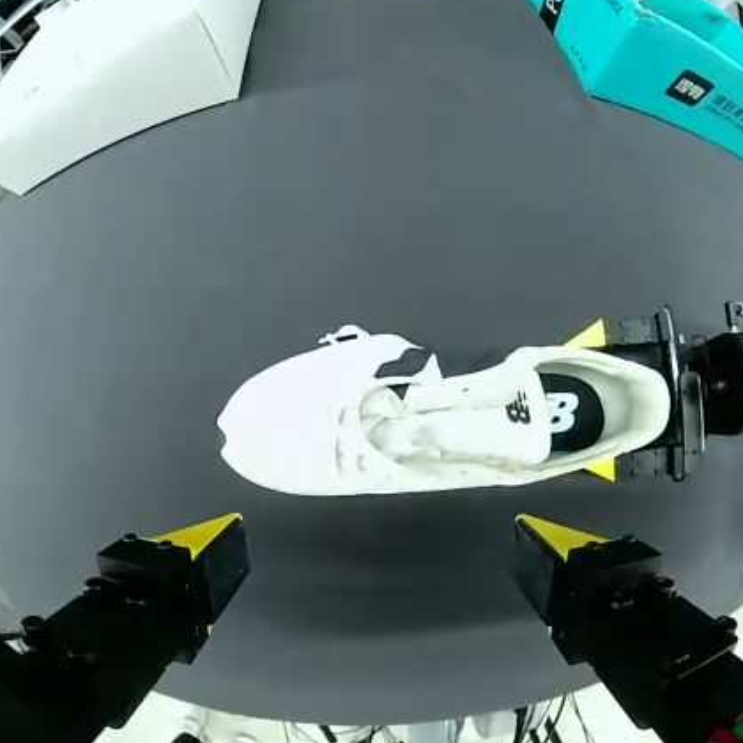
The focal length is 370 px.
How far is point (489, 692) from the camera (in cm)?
27.3
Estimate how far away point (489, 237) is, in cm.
28.6
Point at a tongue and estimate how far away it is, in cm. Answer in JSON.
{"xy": [499, 425], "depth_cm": 18.6}
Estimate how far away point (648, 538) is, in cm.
27.6
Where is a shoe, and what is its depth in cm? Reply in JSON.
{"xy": [354, 416], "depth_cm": 20.1}
